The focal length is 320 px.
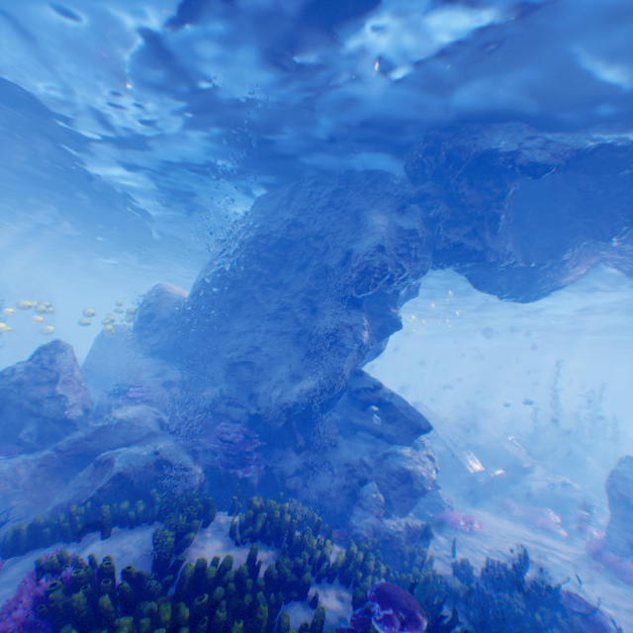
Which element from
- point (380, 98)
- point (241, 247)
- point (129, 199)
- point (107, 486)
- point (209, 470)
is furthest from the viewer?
point (129, 199)

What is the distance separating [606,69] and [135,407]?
51.3 ft

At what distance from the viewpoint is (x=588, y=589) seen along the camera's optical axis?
946 centimetres

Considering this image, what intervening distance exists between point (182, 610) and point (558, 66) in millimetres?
12033

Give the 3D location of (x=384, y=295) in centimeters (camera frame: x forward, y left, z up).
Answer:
(1276, -273, 86)

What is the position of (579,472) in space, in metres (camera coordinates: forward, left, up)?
(23.23, -19.28, -11.44)

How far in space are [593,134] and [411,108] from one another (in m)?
4.62

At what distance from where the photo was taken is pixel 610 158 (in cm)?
805

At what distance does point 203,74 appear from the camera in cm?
851

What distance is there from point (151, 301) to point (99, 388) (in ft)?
21.6

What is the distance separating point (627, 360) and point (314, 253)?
6234 cm

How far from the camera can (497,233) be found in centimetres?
1070

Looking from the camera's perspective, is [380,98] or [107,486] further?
[380,98]

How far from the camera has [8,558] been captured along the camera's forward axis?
605 centimetres

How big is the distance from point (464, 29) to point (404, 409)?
10.4 metres

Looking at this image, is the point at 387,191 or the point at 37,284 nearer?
the point at 387,191

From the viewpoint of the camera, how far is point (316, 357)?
11633mm

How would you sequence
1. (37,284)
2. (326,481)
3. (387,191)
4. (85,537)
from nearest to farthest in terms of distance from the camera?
(85,537)
(326,481)
(387,191)
(37,284)

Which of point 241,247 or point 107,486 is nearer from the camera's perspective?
point 107,486

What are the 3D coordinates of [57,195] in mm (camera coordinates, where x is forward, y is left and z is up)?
(17094, 13969, 6544)

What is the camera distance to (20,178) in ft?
51.7

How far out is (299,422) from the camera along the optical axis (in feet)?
37.0

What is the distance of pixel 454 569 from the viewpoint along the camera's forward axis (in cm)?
917
